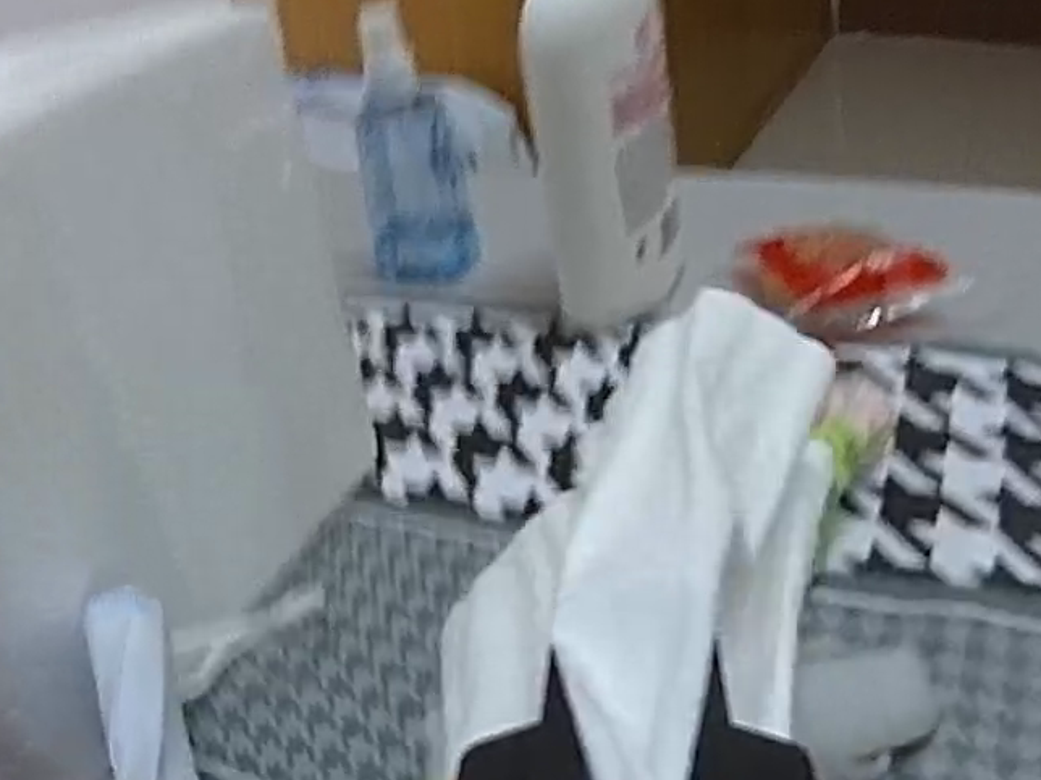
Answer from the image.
The true width of the small blue bottle is 4.5 cm.
Weighing the small blue bottle against the white foam box for camera distance, the nearer is the white foam box.
Measured point to point, the small blue bottle at pixel (408, 141) and the white foam box at pixel (4, 344) are 25.9 cm apart.
